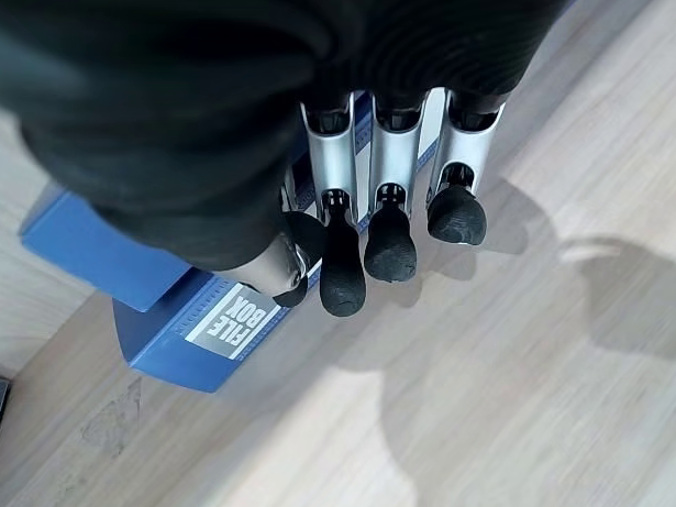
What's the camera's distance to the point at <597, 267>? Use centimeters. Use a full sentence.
From the viewpoint of this photo, the point at <597, 267> is 13.7 centimeters away.

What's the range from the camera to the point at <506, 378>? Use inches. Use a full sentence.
The point at <506, 378> lies at roughly 5.1 inches from the camera.

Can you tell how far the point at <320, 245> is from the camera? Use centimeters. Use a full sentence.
The point at <320, 245> appears at a camera distance of 12.0 centimeters.

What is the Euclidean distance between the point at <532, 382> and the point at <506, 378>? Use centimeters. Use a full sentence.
Going straight from the point at <532, 382> to the point at <506, 378> covers 0.9 centimeters.

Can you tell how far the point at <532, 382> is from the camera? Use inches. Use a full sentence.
Looking through the camera, the point at <532, 382> is about 4.9 inches away.

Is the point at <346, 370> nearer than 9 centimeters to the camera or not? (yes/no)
no

